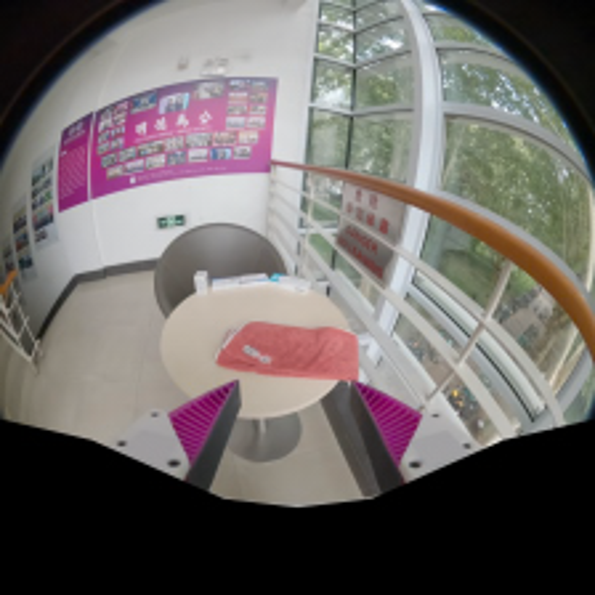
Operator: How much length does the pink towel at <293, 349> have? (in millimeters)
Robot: Probably 362mm.
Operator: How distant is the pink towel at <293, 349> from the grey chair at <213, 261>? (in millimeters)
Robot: The distance is about 1015mm.
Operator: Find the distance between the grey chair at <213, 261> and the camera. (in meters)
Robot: That's 1.406m.
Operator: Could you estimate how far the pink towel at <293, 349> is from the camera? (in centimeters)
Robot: Depth: 61.7cm.
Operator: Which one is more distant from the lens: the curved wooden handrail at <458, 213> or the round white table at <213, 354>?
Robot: The round white table, by depth.
